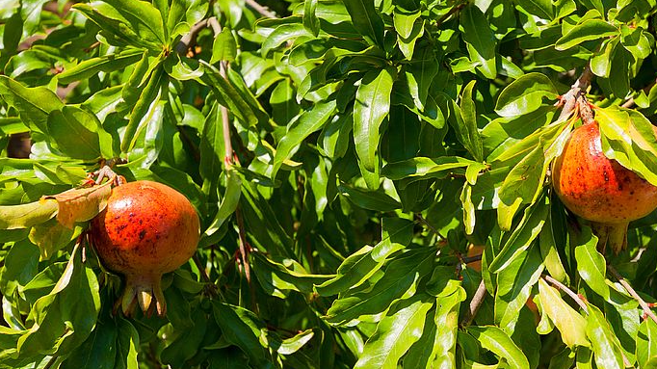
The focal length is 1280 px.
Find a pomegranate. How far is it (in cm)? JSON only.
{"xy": [604, 185], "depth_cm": 79.5}
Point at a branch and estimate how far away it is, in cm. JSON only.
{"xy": [226, 165], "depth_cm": 97.4}
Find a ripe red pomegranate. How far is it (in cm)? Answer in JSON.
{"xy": [144, 240], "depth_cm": 81.9}
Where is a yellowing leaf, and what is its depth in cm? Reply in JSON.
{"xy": [80, 203], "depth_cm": 80.1}
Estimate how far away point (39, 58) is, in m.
1.10
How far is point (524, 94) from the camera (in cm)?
85.8
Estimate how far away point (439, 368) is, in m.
0.81
